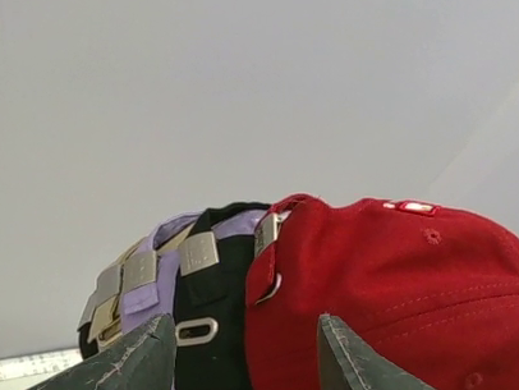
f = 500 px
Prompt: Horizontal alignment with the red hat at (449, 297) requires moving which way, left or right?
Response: right

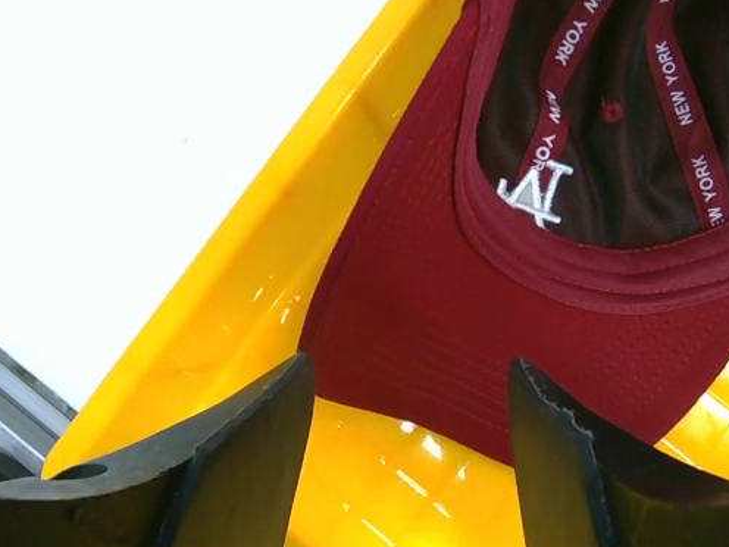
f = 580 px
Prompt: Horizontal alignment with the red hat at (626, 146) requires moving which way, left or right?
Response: right

